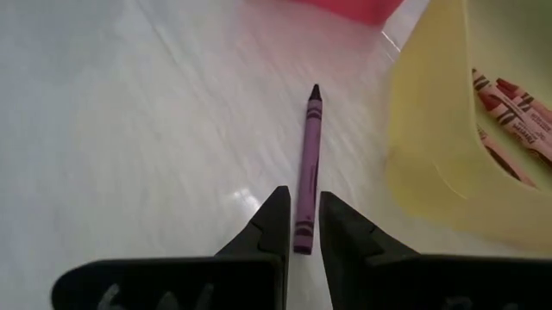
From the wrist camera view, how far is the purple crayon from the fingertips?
Measured from the fingertips, the purple crayon is 3.2 cm away.
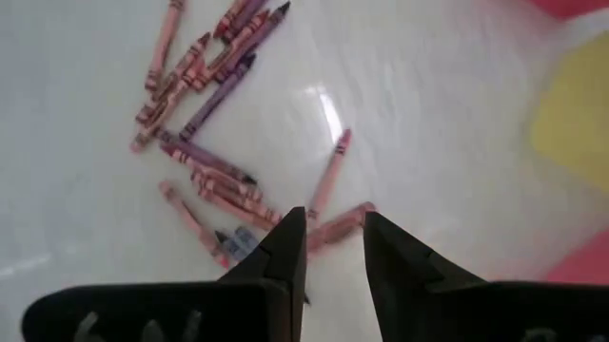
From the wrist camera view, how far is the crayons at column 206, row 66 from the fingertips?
Measured from the fingertips, the crayons at column 206, row 66 is 19.3 cm away.
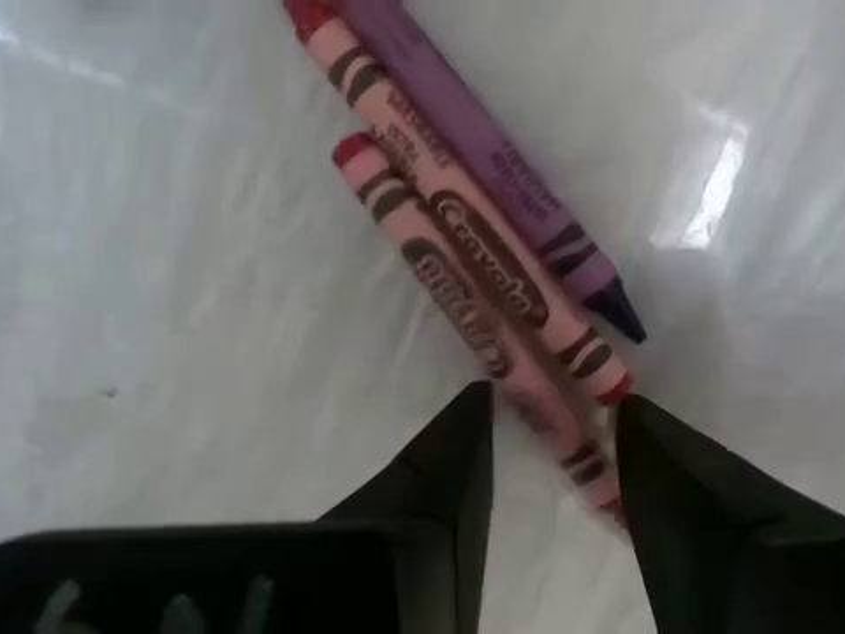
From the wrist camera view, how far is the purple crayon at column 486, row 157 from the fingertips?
Measured from the fingertips, the purple crayon at column 486, row 157 is 5.0 cm away.
